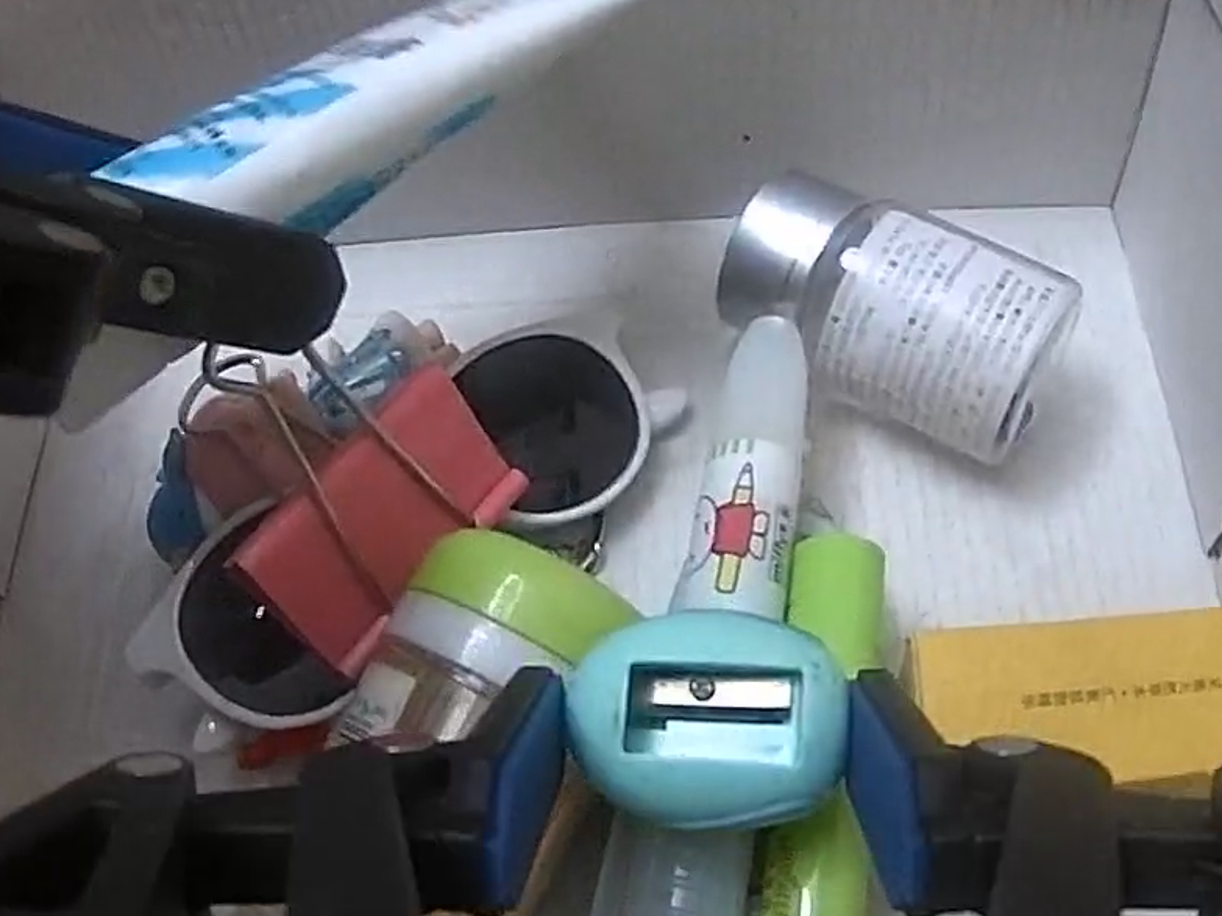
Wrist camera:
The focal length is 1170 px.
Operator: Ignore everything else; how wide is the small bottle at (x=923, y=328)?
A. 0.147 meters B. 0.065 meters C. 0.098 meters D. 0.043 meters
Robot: D
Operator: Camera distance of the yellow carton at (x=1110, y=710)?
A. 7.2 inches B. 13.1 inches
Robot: A
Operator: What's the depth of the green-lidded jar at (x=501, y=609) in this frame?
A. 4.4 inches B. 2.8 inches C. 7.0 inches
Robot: C
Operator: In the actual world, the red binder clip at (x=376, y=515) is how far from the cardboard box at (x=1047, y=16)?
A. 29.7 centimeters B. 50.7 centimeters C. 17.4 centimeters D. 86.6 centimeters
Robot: C
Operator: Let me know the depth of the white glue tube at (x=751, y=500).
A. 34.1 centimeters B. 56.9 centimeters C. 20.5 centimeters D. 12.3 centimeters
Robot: C
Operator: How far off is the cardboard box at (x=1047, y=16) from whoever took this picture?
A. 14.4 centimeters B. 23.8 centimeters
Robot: B
